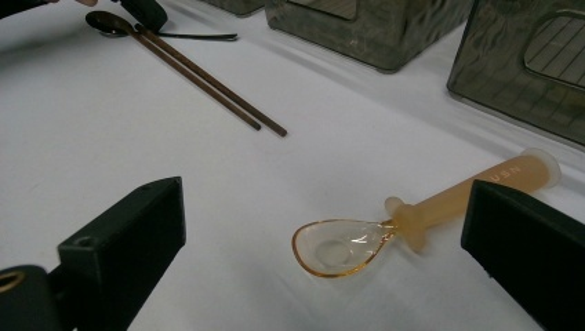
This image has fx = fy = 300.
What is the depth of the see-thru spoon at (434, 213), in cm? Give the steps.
Actual size ≈ 13.9 cm
Edges: (296, 260), (559, 171)
Size in the image = √((559 − 296)² + (260 − 171)²) = 278 px
Distance = focal length × actual size ÷ size in the image = 300 × 13.9 ÷ 278 = 15.0 cm
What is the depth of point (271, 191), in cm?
16.6
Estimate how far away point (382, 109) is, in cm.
19.8
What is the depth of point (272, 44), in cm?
27.4
